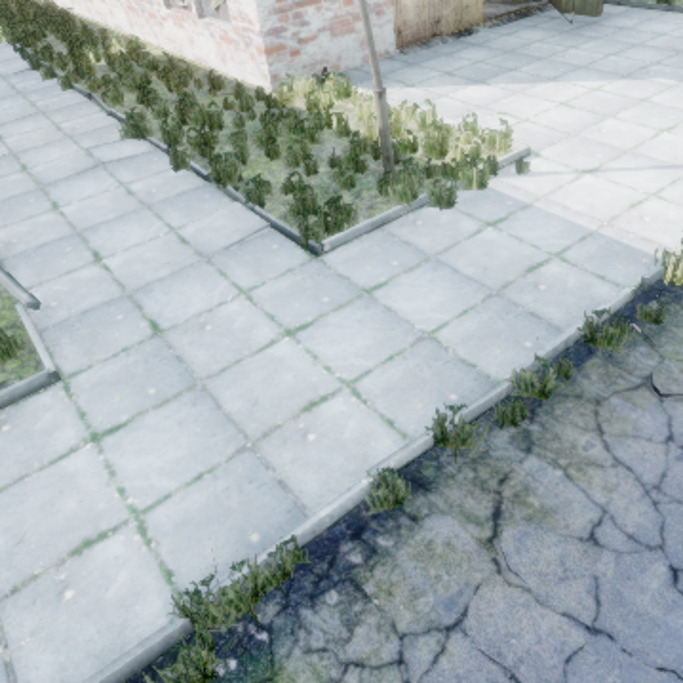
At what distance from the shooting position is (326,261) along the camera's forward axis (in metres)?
7.31

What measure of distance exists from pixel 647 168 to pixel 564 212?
5.87 ft

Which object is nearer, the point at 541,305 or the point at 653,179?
the point at 541,305

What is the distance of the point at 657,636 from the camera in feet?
12.3

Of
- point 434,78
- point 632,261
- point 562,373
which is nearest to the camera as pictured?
point 562,373

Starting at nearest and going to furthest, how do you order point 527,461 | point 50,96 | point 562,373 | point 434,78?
point 527,461, point 562,373, point 434,78, point 50,96

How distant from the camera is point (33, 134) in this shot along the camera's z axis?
12.0 metres

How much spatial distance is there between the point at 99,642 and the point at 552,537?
3039 mm

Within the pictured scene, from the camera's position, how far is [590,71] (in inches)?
450

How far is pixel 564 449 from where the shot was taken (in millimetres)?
4838

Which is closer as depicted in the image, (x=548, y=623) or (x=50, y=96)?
(x=548, y=623)

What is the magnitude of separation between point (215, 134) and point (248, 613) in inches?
349

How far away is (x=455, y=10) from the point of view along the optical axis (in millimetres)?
14020

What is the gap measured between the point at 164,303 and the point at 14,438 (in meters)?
2.03

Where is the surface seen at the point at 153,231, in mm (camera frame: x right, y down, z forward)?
(-2536, -1544, 8394)

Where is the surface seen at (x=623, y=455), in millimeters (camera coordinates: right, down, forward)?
(2210, 872, 4722)

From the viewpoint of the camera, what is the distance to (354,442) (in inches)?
204

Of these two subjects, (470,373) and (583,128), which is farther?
(583,128)

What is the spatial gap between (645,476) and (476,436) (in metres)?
1.30

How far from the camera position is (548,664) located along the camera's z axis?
12.3 ft

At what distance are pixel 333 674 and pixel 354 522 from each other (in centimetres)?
100

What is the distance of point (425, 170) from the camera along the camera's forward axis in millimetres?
8521

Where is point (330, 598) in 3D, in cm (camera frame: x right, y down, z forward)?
(-5, 166, 425)
